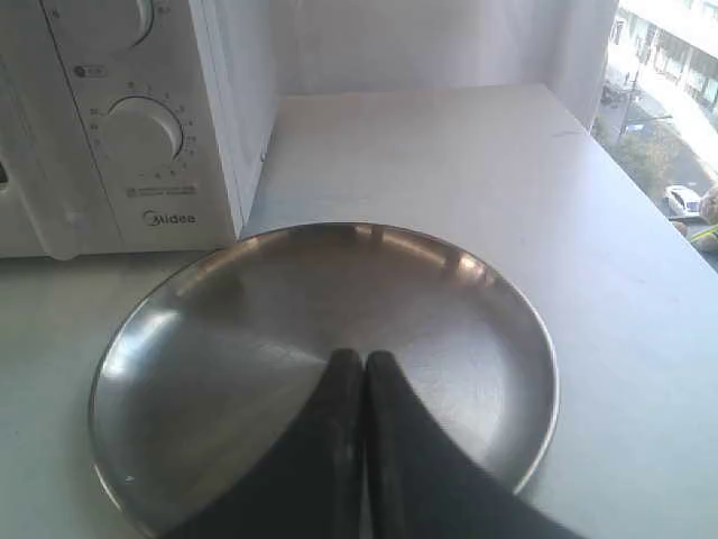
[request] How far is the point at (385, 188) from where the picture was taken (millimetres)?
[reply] It's about 529 mm away.
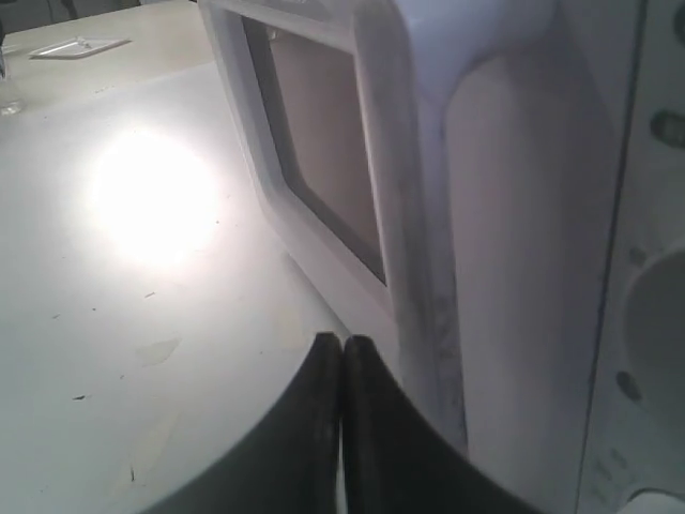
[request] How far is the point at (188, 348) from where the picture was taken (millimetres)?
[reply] It's about 387 mm away.
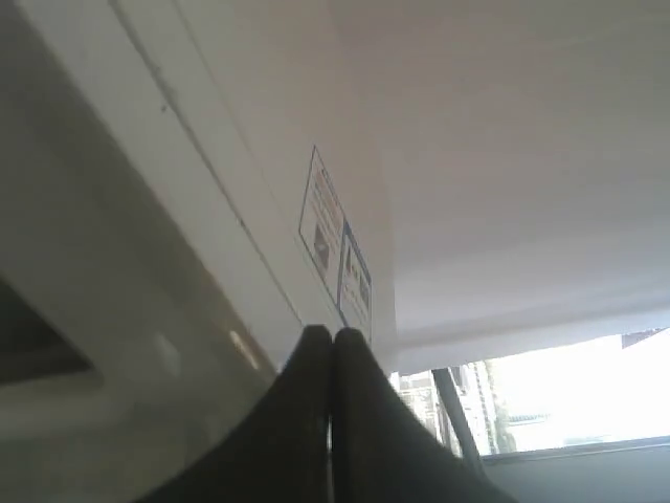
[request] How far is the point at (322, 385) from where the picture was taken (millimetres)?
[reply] It's about 91 mm away.
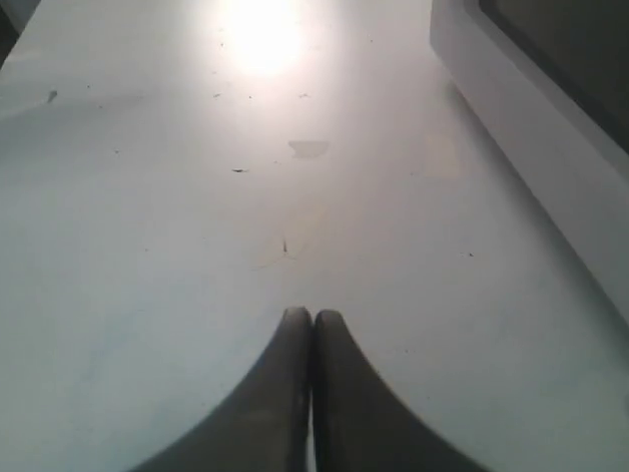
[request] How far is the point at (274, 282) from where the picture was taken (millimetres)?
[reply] It's about 287 mm away.
